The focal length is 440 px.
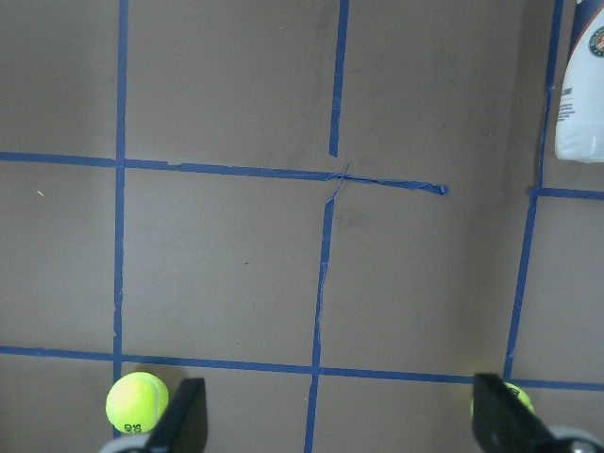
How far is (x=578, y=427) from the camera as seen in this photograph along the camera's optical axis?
55.3 centimetres

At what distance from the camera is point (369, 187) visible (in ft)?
1.664

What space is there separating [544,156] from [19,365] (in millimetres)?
679

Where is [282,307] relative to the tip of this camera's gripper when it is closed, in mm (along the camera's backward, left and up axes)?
(-369, 37, -38)

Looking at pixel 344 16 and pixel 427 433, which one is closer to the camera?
pixel 344 16

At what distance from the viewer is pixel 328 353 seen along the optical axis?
21.19 inches

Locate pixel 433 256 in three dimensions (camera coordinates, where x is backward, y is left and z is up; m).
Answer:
(-0.519, -0.154, -0.033)

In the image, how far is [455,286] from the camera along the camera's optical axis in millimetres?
525

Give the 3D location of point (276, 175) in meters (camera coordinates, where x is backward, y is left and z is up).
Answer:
(-0.505, 0.030, 0.061)

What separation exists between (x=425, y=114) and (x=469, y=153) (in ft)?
0.223

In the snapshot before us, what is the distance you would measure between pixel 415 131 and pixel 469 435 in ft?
1.269

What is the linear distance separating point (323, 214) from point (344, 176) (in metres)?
0.050

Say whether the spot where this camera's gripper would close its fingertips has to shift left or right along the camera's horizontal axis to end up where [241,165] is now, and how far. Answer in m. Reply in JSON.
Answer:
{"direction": "left", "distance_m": 0.084}

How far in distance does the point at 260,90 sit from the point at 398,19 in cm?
16.9

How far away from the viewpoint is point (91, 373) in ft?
1.779

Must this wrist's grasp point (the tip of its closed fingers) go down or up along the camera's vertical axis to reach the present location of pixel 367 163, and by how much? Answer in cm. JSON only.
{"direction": "up", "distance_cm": 13.2}

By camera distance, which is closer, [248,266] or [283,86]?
[283,86]

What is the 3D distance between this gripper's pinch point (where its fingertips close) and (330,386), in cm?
40.9

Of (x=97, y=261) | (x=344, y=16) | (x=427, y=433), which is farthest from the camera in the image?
(x=427, y=433)

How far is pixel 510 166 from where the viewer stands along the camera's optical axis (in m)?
0.504

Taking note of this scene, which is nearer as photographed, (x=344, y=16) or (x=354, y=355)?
(x=344, y=16)

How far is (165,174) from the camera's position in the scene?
0.505 metres

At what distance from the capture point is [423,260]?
520 millimetres

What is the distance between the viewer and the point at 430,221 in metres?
0.513

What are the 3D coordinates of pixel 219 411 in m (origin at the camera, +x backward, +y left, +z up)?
(-0.550, 0.105, -0.231)

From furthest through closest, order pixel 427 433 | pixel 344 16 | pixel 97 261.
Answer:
pixel 427 433, pixel 97 261, pixel 344 16

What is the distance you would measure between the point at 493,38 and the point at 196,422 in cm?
50.3
